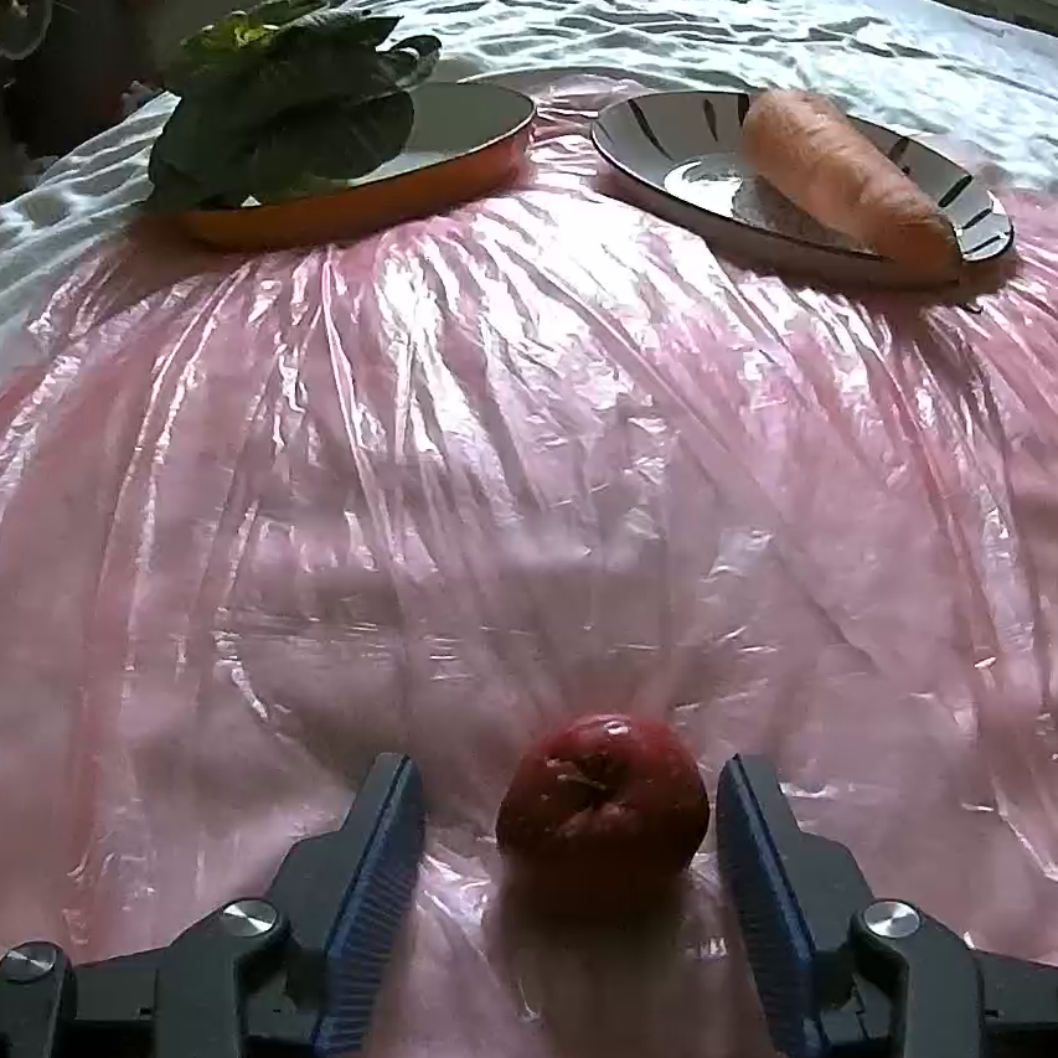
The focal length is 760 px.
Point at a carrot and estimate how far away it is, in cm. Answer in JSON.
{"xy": [796, 139], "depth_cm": 26.2}
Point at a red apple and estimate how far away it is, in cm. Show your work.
Pixel: (604, 811)
Endpoints: (512, 867), (699, 768)
Apparent span = sqrt((699 - 512)**2 + (867 - 768)**2) = 212 px
True span ~ 3.0 cm
Distance from the camera = focal length * true span / apparent span = 760 * 3.0 / 212 = 10.8 cm
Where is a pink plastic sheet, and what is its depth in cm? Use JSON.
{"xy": [445, 486], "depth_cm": 15.5}
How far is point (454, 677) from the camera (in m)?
0.130
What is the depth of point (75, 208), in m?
0.298
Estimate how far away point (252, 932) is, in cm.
6.8
